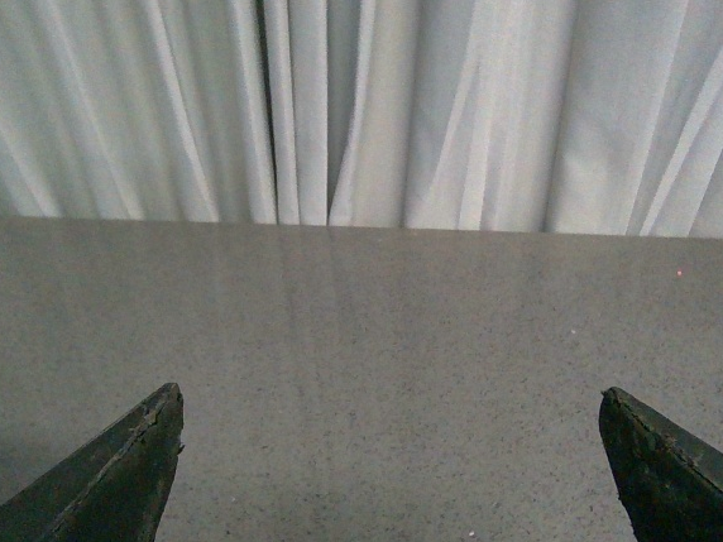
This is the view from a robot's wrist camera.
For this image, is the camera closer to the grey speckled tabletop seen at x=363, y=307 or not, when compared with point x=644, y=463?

no

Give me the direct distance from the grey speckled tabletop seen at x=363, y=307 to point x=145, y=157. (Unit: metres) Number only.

0.407

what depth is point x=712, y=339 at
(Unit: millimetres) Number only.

469

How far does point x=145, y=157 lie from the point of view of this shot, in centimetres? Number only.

70.6

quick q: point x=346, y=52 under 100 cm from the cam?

yes

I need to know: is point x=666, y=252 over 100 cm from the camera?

no

